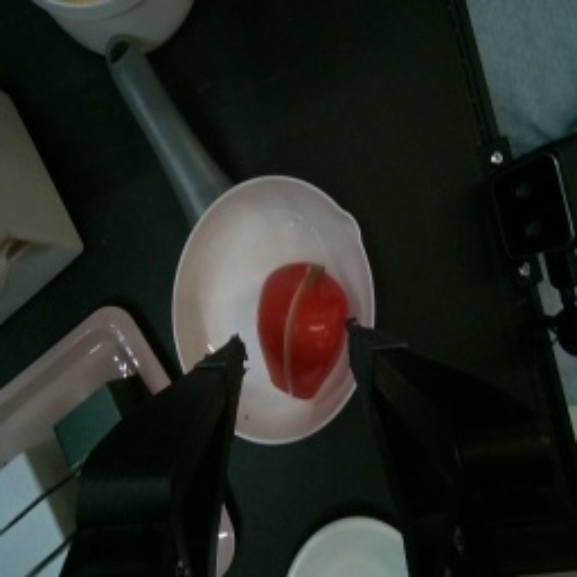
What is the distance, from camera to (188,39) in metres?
0.26

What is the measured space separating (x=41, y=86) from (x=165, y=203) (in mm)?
113

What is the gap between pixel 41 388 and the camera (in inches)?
9.62

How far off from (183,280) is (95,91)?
0.420 feet

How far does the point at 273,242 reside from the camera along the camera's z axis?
25.2 cm

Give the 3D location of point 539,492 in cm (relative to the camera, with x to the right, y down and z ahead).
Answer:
(5.1, 3.1, 7.1)

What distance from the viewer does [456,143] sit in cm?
25.9

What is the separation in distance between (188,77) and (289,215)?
10.9cm

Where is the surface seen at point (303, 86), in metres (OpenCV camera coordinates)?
(0.010, -0.113, 0.260)

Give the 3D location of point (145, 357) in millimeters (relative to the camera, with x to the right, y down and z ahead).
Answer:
(-100, 34, 243)

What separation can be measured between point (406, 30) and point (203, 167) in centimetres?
16.8

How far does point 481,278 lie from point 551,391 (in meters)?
0.08

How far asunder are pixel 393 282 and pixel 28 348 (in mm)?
268

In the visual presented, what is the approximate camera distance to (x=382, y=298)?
0.26 meters

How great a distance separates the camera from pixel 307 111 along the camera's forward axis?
0.26 m

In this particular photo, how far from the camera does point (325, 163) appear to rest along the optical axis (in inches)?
10.15

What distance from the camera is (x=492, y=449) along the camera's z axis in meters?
0.07

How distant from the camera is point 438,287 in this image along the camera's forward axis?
25.7 centimetres
